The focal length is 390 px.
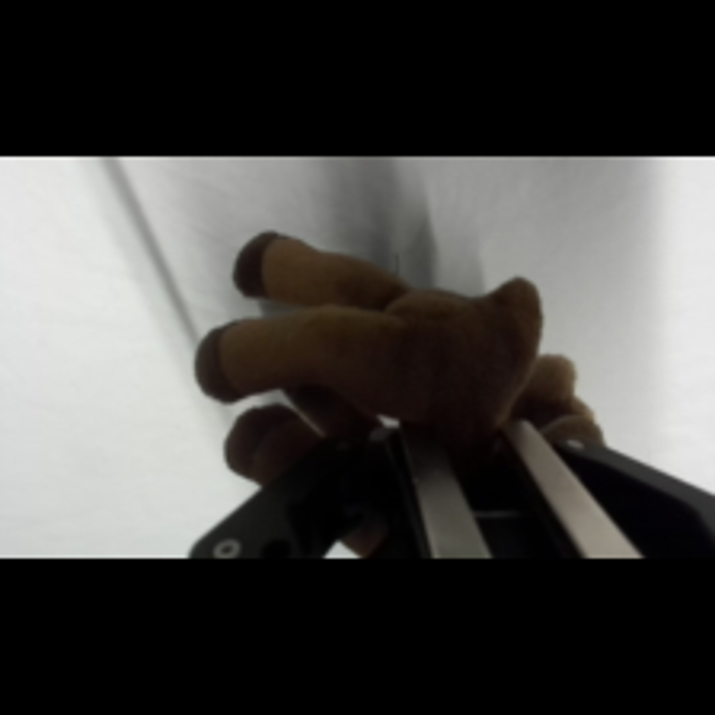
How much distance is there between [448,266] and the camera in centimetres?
21.7

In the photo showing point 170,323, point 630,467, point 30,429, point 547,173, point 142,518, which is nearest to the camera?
point 630,467

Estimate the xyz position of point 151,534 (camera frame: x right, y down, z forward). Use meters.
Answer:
(-0.151, 0.126, 0.281)

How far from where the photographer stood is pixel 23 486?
0.263 m

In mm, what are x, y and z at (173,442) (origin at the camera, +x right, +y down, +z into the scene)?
(-122, 53, 254)

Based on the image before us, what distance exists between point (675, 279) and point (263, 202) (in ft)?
0.774

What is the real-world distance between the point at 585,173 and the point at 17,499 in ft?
1.339

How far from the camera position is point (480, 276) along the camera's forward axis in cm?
22.0

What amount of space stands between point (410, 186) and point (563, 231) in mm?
88

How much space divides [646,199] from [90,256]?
0.301m

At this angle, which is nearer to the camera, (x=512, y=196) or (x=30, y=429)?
(x=512, y=196)

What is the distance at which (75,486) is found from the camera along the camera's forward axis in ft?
0.866

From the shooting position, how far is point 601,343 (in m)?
0.236

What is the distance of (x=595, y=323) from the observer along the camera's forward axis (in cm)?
23.1

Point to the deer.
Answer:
(384, 343)

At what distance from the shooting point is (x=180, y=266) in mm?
214

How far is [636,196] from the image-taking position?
205mm
